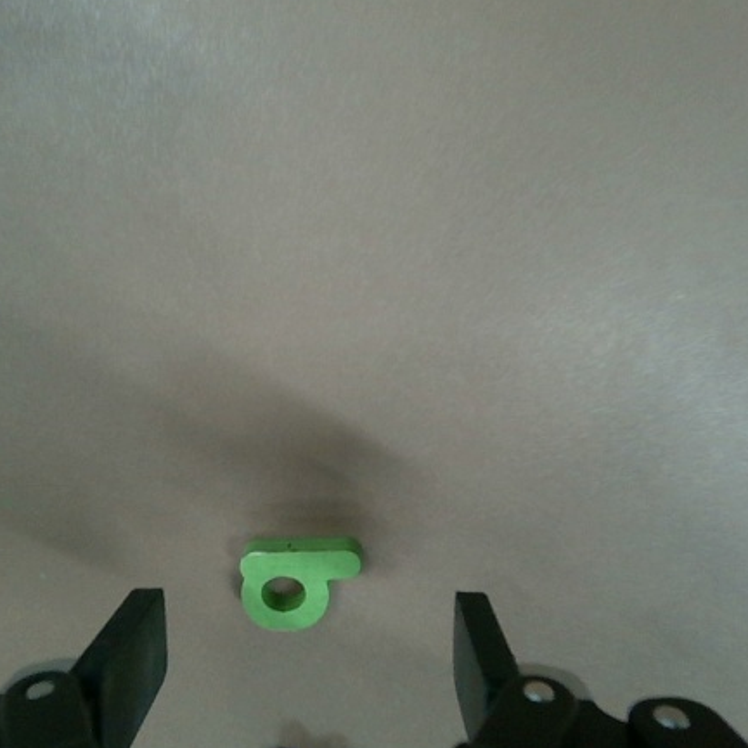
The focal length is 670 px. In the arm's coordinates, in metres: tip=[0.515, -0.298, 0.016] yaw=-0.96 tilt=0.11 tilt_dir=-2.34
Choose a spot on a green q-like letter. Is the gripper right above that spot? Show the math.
Green q-like letter: pixel (290, 579)
Where the gripper would land: (310, 607)
Offset right in the picture ≈ -0.006 m
Offset up in the picture ≈ 0.005 m
Picture right, in the arm's axes = (cos(yaw), sin(yaw)) = (cos(-0.96), sin(-0.96)) = (0.574, -0.819)
Picture up, in the arm's axes = (-sin(yaw), cos(yaw)) = (0.819, 0.574)
Move = offset right · picture right + offset up · picture up = -0.006 · (0.574, -0.819) + 0.005 · (0.819, 0.574) = (0.001, 0.008) m
New position = tip + move = (0.515, -0.298) + (0.001, 0.008) = (0.516, -0.290) m
Distance to move = √(0.001² + 0.008²) = 0.008 m
Lined up (within 0.02 m)? 0.008 < 0.02, so yes
